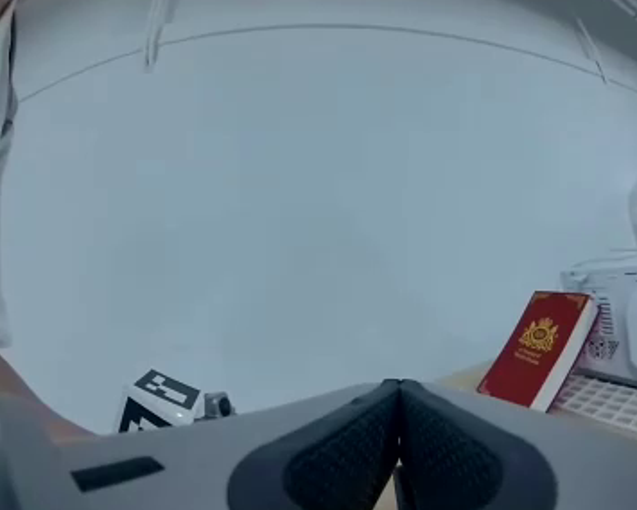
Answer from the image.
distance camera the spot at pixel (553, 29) About 100.9 cm.
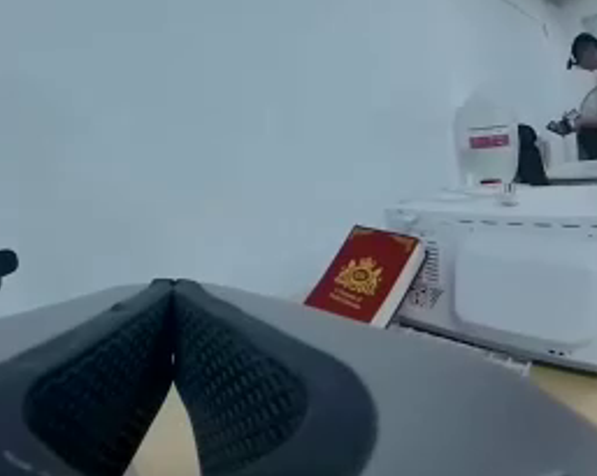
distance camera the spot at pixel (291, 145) About 113.4 cm.
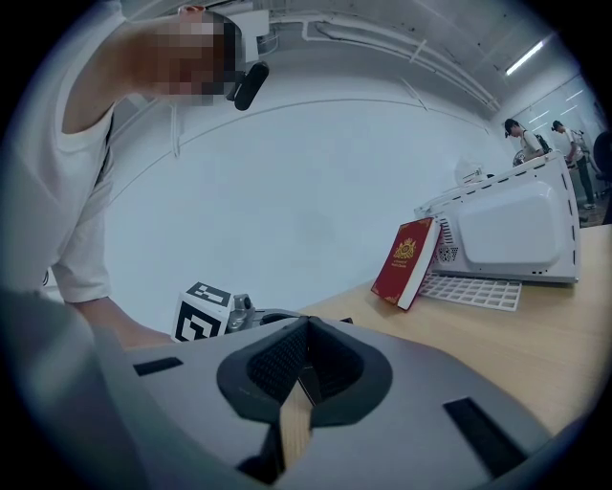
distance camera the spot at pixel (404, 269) About 37.1 cm.
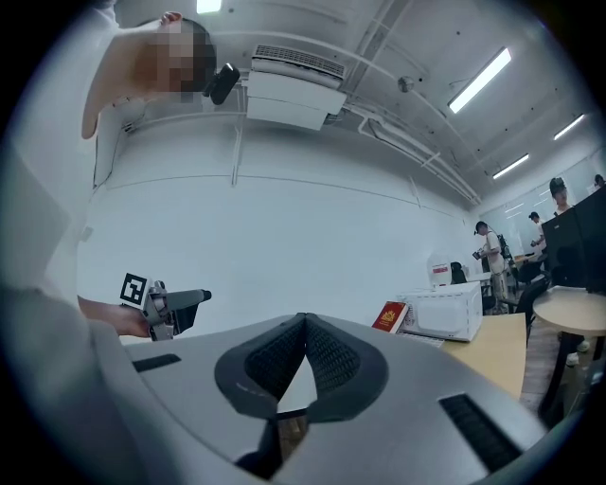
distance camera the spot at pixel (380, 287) About 129.6 cm.
